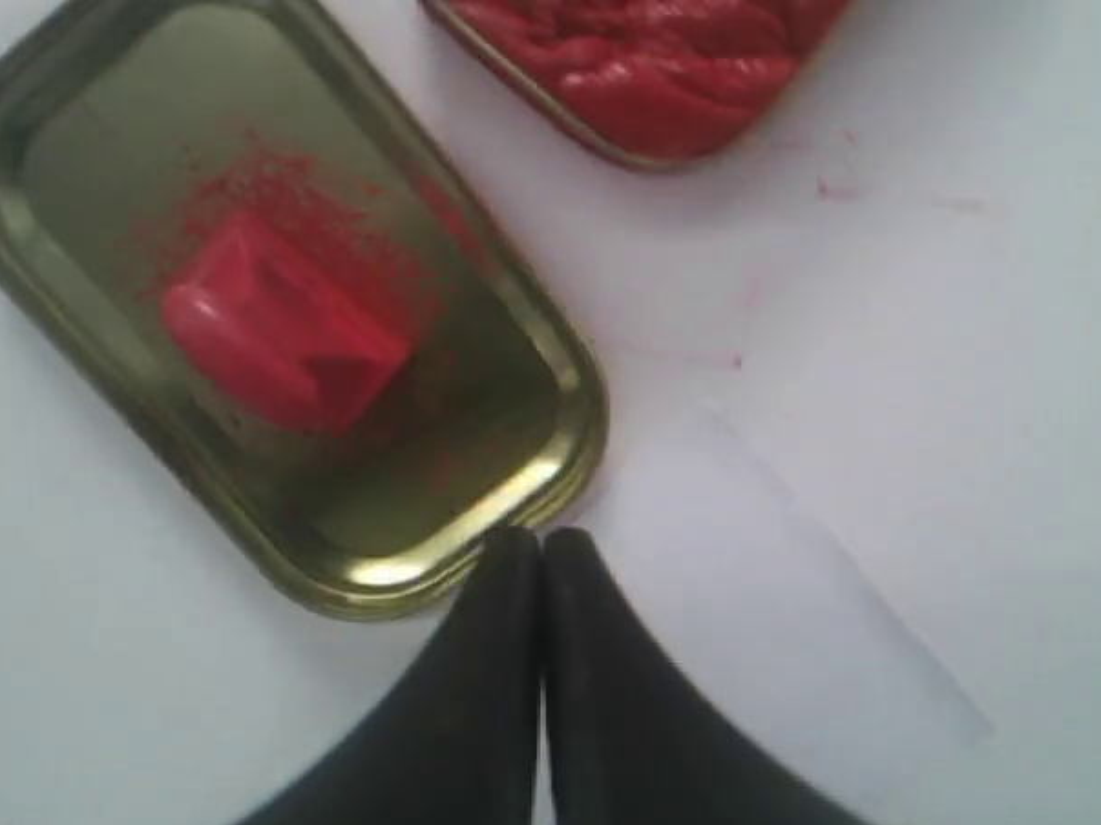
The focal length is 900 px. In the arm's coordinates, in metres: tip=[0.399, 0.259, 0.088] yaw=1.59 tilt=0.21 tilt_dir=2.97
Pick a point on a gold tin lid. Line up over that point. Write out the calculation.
Gold tin lid: pixel (117, 108)
Where the gripper would land: (511, 482)
Gap right in the image ≈ -0.083 m
Gap up in the image ≈ 0.078 m
Image right, in the arm's axes = (cos(yaw), sin(yaw)) = (cos(1.59), sin(1.59)) = (-0.019, 1.000)
Image up, in the arm's axes = (-sin(yaw), cos(yaw)) = (-1.000, -0.019)
Move = gap right · image right + gap up · image up = -0.083 · (-0.019, 1.000) + 0.078 · (-1.000, -0.019) = (-0.076, -0.084) m
New position = tip + move = (0.399, 0.259) + (-0.076, -0.084) = (0.323, 0.175) m
Length of the move = √((-0.076)² + (-0.084)²) = 0.113 m
Lined up to begin with (within 0.02 m)? 0.113 ≥ 0.02, so no
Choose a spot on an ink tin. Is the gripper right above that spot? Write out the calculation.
Ink tin: pixel (667, 64)
Where the gripper would land: (511, 482)
Gap right in the image ≈ 0.030 m
Gap up in the image ≈ 0.088 m
Image right, in the arm's axes = (cos(yaw), sin(yaw)) = (cos(1.59), sin(1.59)) = (-0.019, 1.000)
Image up, in the arm's axes = (-sin(yaw), cos(yaw)) = (-1.000, -0.019)
Move = gap right · image right + gap up · image up = 0.030 · (-0.019, 1.000) + 0.088 · (-1.000, -0.019) = (-0.089, 0.028) m
New position = tip + move = (0.399, 0.259) + (-0.089, 0.028) = (0.310, 0.287) m
Length of the move = √((-0.089)² + 0.028²) = 0.093 m
Lined up (within 0.02 m)? 0.093 ≥ 0.02, so no
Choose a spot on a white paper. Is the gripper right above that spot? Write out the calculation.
White paper: pixel (775, 603)
Where the gripper would land: (511, 482)
Gap right in the image ≈ 0.060 m
Gap up in the image ≈ -0.027 m
Image right, in the arm's axes = (cos(yaw), sin(yaw)) = (cos(1.59), sin(1.59)) = (-0.019, 1.000)
Image up, in the arm's axes = (-sin(yaw), cos(yaw)) = (-1.000, -0.019)
Move = gap right · image right + gap up · image up = 0.060 · (-0.019, 1.000) + (-0.027) · (-1.000, -0.019) = (0.026, 0.061) m
New position = tip + move = (0.399, 0.259) + (0.026, 0.061) = (0.425, 0.320) m
Length of the move = √(0.026² + 0.061²) = 0.066 m
Lined up (within 0.02 m)? 0.066 ≥ 0.02, so no
